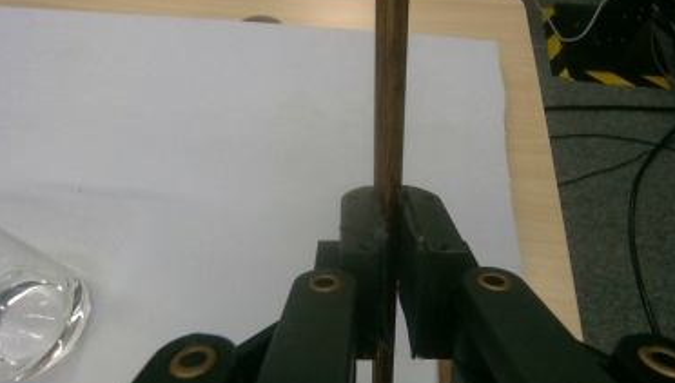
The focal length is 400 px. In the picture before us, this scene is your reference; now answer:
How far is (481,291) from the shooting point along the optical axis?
6.7 cm

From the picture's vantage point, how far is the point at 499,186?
25.8 cm

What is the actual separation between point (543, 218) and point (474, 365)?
230 millimetres

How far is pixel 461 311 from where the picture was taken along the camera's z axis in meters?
0.070

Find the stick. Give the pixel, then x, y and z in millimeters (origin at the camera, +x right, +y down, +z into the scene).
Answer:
(389,84), at (11, -23, 83)

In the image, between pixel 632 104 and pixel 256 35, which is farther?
pixel 632 104

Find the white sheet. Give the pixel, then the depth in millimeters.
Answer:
[193,111], 297 millimeters

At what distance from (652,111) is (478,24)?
113.1 centimetres

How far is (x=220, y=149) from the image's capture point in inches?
11.01

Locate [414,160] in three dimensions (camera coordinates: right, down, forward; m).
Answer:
(0.053, -0.021, 0.269)

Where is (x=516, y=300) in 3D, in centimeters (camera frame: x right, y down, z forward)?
(3.0, 1.8, 6.4)

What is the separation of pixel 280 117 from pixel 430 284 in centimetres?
23.6

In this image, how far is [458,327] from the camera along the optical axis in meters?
0.074

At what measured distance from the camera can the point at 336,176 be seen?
0.266m

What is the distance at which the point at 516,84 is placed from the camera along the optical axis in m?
0.324

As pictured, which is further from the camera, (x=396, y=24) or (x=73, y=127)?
(x=73, y=127)

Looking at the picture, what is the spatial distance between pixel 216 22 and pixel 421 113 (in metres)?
0.195

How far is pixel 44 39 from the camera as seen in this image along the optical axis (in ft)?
1.119
